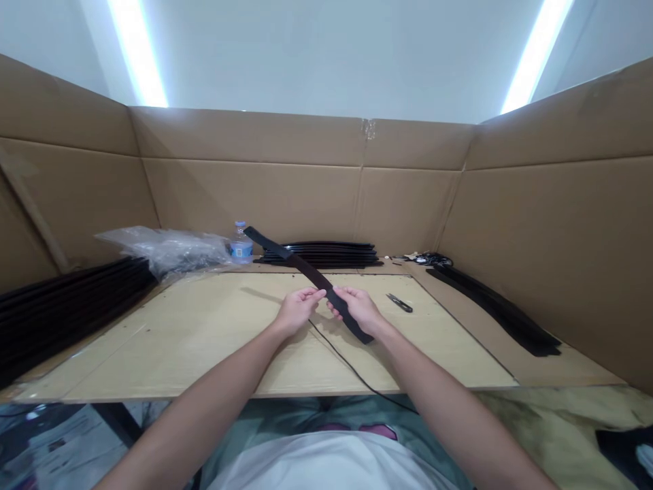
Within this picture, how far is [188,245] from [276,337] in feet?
1.42

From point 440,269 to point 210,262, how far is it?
78.1 centimetres

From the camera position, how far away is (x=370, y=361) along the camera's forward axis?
0.37 metres

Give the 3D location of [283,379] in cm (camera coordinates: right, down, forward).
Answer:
(-6.5, 27.2, 32.6)

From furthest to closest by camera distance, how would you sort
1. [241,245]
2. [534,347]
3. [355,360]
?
[241,245], [534,347], [355,360]

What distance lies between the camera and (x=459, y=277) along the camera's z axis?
70.5cm

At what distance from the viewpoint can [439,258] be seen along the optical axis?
2.789 ft

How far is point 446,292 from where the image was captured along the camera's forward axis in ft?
2.01

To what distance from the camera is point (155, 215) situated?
2.512 feet

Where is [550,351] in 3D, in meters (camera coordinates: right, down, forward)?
(0.421, 0.265, 0.408)

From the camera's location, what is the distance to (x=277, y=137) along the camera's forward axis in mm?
664

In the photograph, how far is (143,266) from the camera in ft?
1.92

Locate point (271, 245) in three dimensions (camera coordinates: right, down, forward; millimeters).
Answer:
(-121, 3, 476)

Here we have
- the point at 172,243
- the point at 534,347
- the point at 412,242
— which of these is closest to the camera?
the point at 534,347

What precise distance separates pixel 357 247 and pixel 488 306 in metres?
0.44

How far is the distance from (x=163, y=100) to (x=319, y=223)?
84.5 centimetres

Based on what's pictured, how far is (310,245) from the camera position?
31.53 inches

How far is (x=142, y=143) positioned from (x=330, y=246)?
74.4 centimetres

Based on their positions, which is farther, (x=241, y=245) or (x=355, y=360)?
(x=241, y=245)

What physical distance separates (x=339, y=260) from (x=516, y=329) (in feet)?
1.67

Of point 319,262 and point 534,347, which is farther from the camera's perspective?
point 319,262

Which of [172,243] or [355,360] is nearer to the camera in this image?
[355,360]

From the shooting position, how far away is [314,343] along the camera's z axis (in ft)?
1.33
